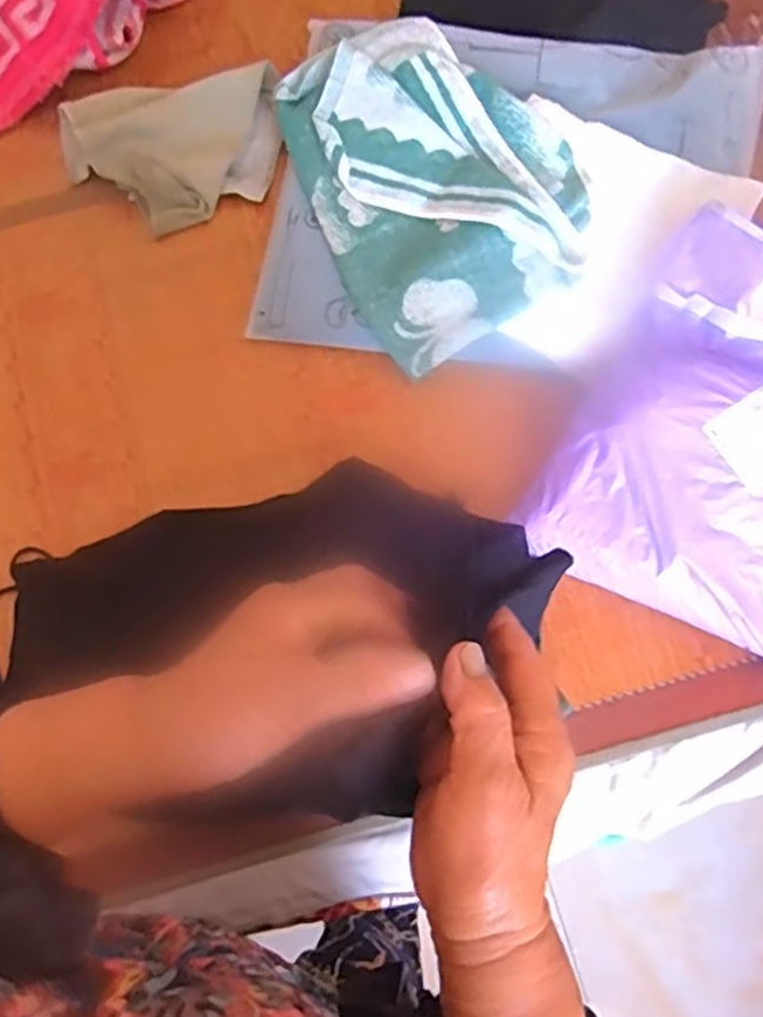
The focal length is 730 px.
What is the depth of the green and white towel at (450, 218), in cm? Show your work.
Endpoints: (359, 35), (507, 335)
Real span ≈ 35.3 cm
Apparent span = sqrt((507 - 359)^2 + (335 - 35)^2) = 335 px
Depth = focal length * real span / apparent span = 730 * 35.3 / 335 = 76.9 cm
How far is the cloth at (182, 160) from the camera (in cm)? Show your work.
Endpoints: (67, 174), (279, 134)
Real span ≈ 24.0 cm
Apparent span = sqrt((279 - 67)^2 + (174 - 134)^2) = 216 px
Depth = focal length * real span / apparent span = 730 * 24.0 / 216 = 81.1 cm
